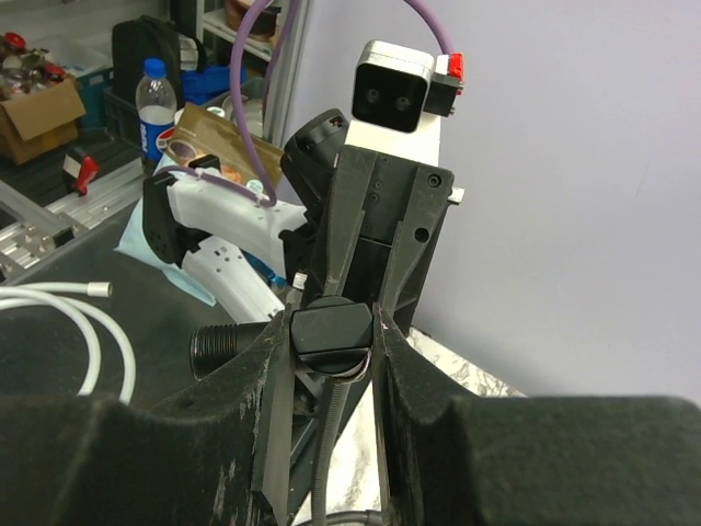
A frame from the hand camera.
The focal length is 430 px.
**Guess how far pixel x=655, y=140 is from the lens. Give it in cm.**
Somewhere near 48.2 cm.

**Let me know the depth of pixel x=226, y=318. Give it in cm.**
It's 69.3 cm away.

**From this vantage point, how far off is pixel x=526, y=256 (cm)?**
Somewhere near 63.9 cm.

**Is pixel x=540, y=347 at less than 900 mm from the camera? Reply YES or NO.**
YES

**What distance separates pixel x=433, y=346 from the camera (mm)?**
About 775 mm.

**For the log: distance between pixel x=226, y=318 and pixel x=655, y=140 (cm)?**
They're about 62.9 cm apart.

